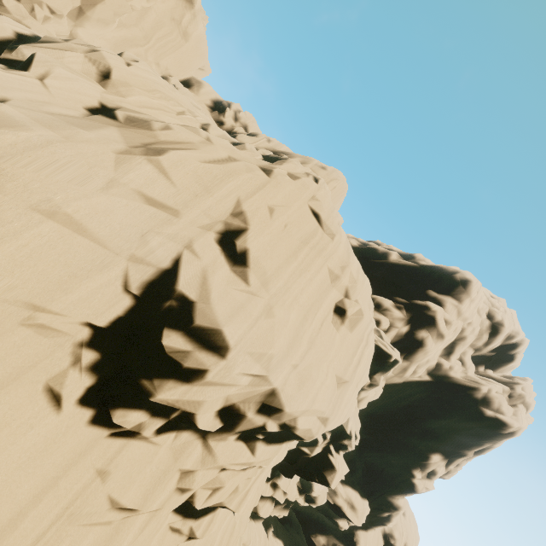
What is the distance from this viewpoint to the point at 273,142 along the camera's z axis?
25016mm

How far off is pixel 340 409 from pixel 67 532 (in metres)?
8.84

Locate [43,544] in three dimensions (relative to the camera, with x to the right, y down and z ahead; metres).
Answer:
(-5.16, 6.10, 6.12)

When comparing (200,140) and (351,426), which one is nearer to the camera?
(200,140)

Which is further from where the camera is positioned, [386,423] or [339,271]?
[386,423]

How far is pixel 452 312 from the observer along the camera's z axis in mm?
26219

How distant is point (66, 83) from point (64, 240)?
20.3 feet

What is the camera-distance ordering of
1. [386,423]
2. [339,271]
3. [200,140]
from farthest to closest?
[386,423] > [339,271] > [200,140]

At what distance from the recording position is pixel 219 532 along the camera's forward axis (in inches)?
555

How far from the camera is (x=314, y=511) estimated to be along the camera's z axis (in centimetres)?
3547

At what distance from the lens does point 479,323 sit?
29266 mm

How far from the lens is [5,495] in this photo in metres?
5.57

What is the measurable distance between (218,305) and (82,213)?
4.09m

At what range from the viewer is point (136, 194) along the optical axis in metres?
7.11

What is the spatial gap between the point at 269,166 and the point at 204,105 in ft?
80.7

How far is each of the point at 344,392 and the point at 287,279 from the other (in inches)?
212

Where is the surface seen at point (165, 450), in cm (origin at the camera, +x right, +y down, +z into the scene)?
(-320, 531, 816)

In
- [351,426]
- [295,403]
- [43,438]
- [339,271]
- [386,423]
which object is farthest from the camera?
[386,423]

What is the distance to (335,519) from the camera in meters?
32.5

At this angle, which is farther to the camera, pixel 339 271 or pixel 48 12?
pixel 48 12

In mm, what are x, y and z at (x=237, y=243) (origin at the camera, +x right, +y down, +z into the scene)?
(-1166, -969, 8992)

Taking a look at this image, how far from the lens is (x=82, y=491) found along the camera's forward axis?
6.68 meters

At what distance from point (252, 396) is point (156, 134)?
8685 mm
